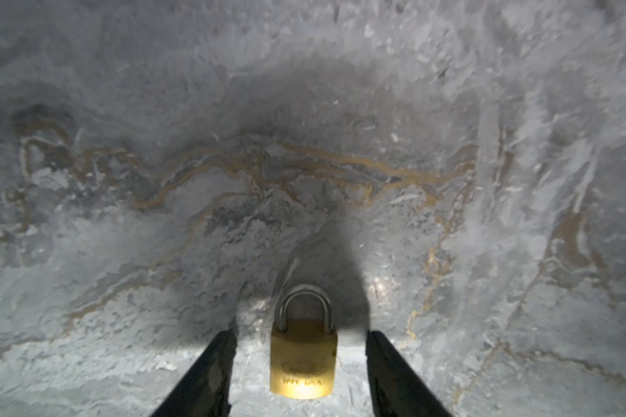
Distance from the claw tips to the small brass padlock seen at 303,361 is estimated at 0.7 cm.
